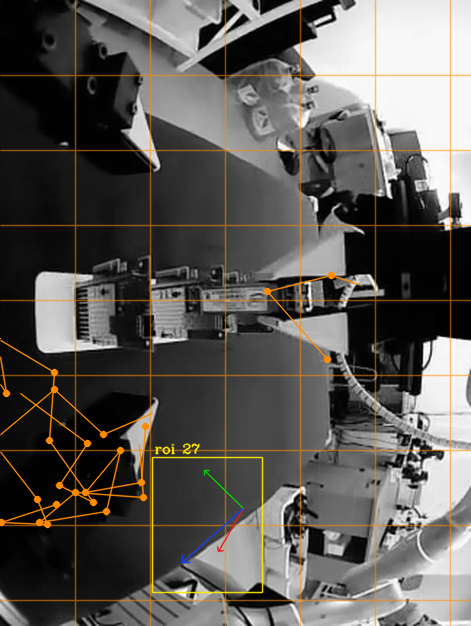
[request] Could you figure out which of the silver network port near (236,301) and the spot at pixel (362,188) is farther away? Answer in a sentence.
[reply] In terms of distance to the camera, between the silver network port near (236,301) and the spot at pixel (362,188) the larger belongs to the spot at pixel (362,188).
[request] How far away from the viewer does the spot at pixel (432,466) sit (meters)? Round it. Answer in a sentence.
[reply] The spot at pixel (432,466) is at a depth of 2.4 meters.
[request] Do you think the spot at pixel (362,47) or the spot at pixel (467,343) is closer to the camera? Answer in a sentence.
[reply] The nearer to the camera, of the spot at pixel (362,47) and the spot at pixel (467,343), is the spot at pixel (362,47).
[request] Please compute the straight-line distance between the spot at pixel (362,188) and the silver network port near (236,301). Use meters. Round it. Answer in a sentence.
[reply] A string stretched from the spot at pixel (362,188) to the silver network port near (236,301) would measure 3.3 meters.
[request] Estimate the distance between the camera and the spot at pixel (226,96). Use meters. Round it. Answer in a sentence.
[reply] Along the camera's viewing axis, the spot at pixel (226,96) is 1.6 meters out.
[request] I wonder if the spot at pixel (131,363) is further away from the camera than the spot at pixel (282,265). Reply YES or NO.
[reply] YES
